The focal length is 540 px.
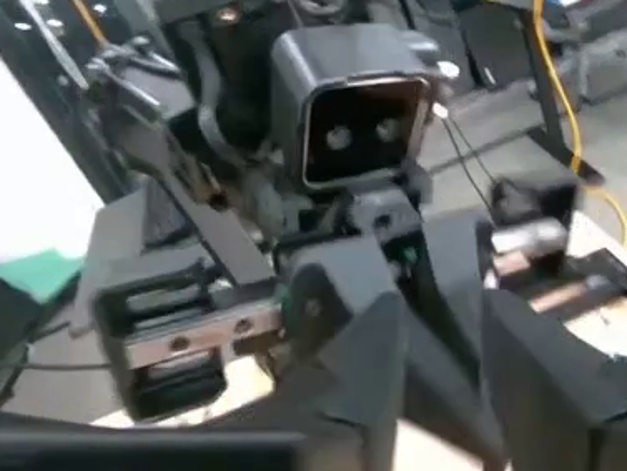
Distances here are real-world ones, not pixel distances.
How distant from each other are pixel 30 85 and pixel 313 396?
3.878 metres

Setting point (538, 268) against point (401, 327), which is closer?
point (401, 327)

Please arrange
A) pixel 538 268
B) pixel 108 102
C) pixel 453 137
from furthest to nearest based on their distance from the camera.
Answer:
pixel 453 137 > pixel 108 102 > pixel 538 268

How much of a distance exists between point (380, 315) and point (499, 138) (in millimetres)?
3104

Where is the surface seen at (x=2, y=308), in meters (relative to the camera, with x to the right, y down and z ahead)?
(-1.640, 0.387, 3.177)

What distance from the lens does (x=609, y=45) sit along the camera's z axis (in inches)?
127.36

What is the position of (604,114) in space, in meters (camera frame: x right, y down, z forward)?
(1.580, -0.661, 2.704)

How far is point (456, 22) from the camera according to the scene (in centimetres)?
332.4

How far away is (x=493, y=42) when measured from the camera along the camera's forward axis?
10.788ft

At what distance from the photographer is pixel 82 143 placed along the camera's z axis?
3.639 m

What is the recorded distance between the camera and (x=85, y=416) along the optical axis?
2500 millimetres

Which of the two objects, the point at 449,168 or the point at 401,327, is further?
the point at 449,168

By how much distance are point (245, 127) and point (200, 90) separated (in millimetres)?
24

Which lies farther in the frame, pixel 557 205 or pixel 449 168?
pixel 449 168

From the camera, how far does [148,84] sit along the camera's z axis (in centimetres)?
40.7

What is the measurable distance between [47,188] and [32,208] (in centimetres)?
15.1

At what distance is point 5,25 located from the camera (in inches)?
130.73

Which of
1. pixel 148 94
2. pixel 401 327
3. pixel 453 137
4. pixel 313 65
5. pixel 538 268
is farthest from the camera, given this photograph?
pixel 453 137

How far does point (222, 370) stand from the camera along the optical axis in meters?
0.204

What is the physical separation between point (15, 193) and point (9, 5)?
1091 mm

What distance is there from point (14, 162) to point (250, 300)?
12.469 feet

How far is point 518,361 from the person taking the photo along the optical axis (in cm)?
7.6

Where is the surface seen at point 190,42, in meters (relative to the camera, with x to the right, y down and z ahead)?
(-0.048, -0.078, 0.223)
